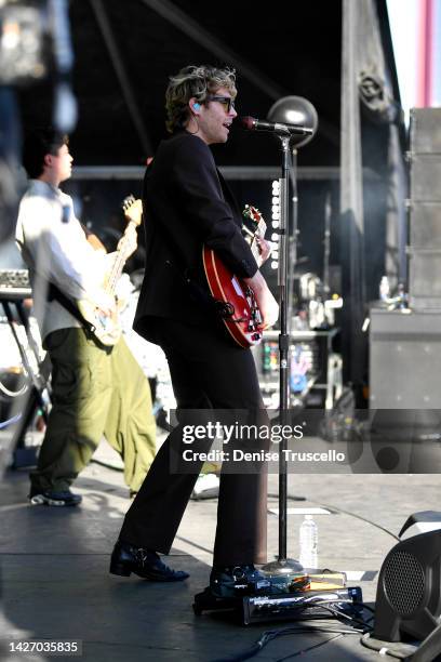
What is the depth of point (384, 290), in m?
15.460
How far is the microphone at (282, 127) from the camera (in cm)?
601.8
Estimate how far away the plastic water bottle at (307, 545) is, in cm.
652.4
